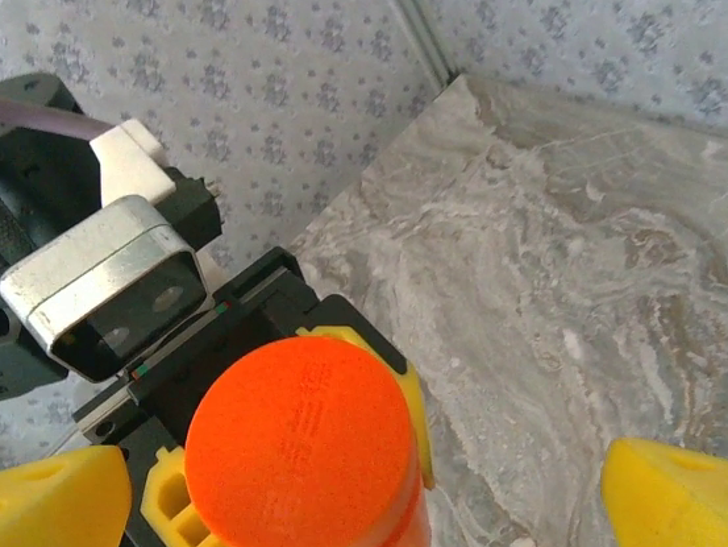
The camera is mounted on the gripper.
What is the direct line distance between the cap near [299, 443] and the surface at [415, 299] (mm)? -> 494 mm
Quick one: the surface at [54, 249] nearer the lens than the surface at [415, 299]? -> Yes
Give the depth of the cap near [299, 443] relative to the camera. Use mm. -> 108 mm
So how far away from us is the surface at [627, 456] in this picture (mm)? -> 86 mm
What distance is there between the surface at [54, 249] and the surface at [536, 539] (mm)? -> 406 mm
